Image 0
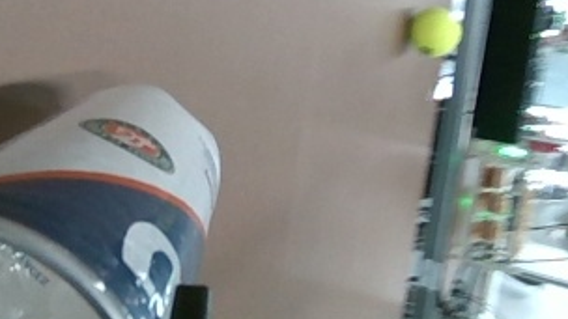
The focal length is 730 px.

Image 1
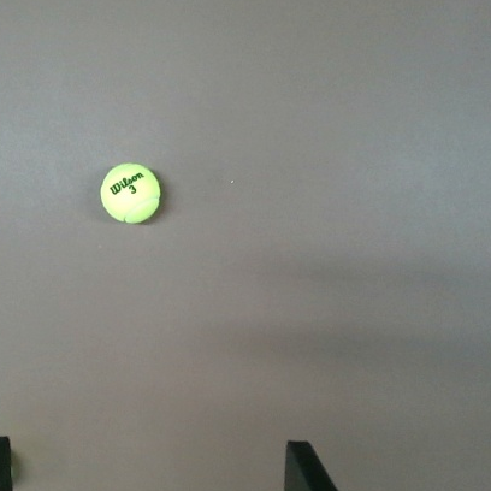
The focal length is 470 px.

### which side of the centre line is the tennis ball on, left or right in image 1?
Left.

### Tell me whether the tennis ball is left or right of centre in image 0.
Right.

